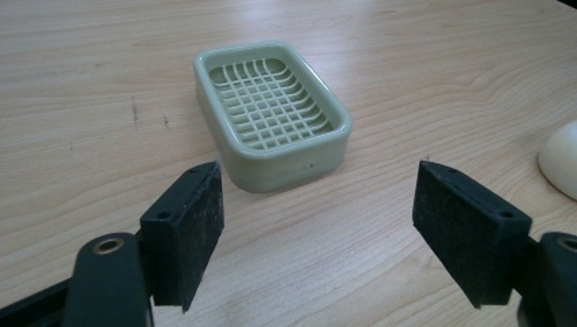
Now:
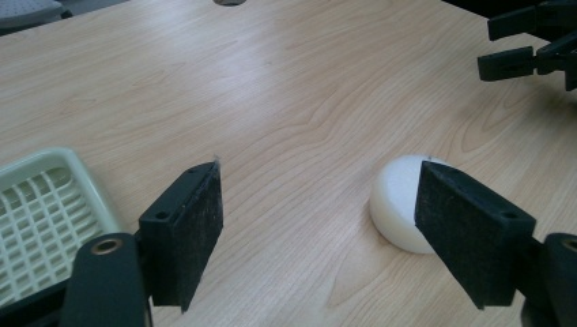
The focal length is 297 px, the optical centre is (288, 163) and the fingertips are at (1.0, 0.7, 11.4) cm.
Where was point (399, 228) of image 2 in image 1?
out of view
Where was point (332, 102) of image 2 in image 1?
[491, 76]
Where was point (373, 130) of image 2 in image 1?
[533, 105]
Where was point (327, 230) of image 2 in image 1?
[495, 168]
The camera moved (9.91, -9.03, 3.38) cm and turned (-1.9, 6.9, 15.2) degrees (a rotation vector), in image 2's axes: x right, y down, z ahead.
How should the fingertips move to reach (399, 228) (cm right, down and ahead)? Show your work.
Same point in image 1: out of view, so can't triangulate
Depth ~ 18.1 cm
Right of the camera = (x - centre x) * depth / focal length = (399 - 288) * 18.1 / 297 = 6.8 cm
Down from the camera = (y - centre y) * depth / focal length = (228 - 163) * 18.1 / 297 = 4.0 cm
From the fingertips = (right, down, depth) - fingertips = (6.8, 4.0, 18.1) - (1.0, 0.7, 11.4) = (5.8, 3.3, 6.7) cm
Would closing now pinch that exact spot? no
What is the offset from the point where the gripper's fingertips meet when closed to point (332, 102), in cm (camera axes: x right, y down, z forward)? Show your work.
Same point in image 1: (491, 76)
Lens distortion: small
Corrected for the turn = (491, 76) rotated by (1.9, -6.9, -15.2) degrees = (416, 28)
Disparity in x = 416 - 332 = 84 px
Pixels from centre = 416 - 288 = 128 px
Depth = (focal length * move right - pixels from centre * move ahead) / disparity = (297 * 9.91 - 128 * 3.38) / 84 = (2943.27 - 432.64) / 84 = 2510.63 / 84 = 29.9 cm
Right of the camera = (x - centre x) * depth / focal length = (332 - 288) * 29.9 / 297 = 4.4 cm
Down from the camera = (y - centre y) * depth / focal length = (102 - 163) * 29.9 / 297 = -6.1 cm
From the fingertips = (right, down, depth) - fingertips = (4.4, -6.1, 29.9) - (1.0, 0.7, 11.4) = (3.4, -6.8, 18.5) cm
Would closing now pinch that exact spot? no
